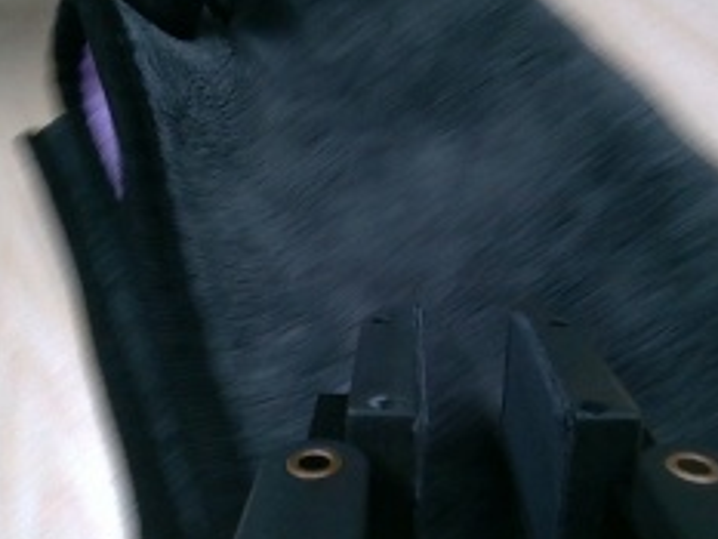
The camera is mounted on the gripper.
- Work out how far the spot @ (439, 170) is from the camera's viewpoint. [centimeters]
- Approximately 18.6 cm
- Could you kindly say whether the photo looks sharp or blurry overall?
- Blurry, with visible motion blur.
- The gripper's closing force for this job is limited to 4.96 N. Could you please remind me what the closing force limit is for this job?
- 4.96 N.
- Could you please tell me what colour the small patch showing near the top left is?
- The small patch near the top left is purple.
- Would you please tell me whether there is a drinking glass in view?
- No, there isn't.
- Please report the distance between the lens and point (84, 278). [centimeters]
- Approximately 19.0 cm
- Please report the distance between the lens and point (325, 229). [centimeters]
- Approximately 18.2 cm
- Give me the depth of point (195, 115). [centimeters]
- Approximately 20.8 cm
